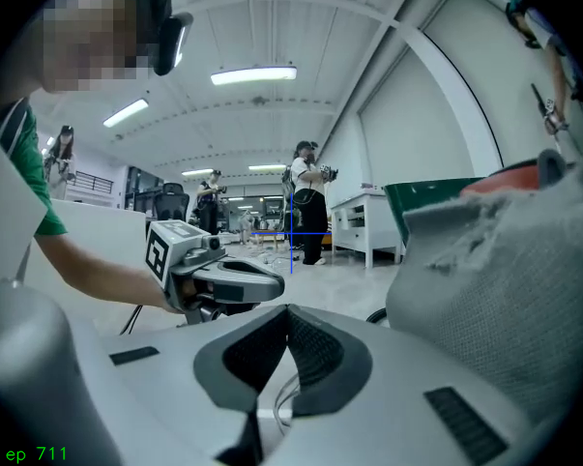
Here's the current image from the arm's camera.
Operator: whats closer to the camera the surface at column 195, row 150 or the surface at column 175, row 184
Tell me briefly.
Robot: The surface at column 175, row 184.
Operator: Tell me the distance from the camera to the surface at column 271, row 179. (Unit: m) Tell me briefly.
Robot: 5.01 meters.
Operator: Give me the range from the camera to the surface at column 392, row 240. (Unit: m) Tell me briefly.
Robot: The depth is 1.42 meters.
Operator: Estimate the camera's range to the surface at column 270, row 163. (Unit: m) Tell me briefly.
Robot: It's roughly 4.31 meters from the lens.
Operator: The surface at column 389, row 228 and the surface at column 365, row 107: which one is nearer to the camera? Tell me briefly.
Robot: The surface at column 389, row 228 is nearer the lens.
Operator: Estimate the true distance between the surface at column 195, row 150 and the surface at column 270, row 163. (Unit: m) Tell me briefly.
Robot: About 2.29 meters, straight-line.
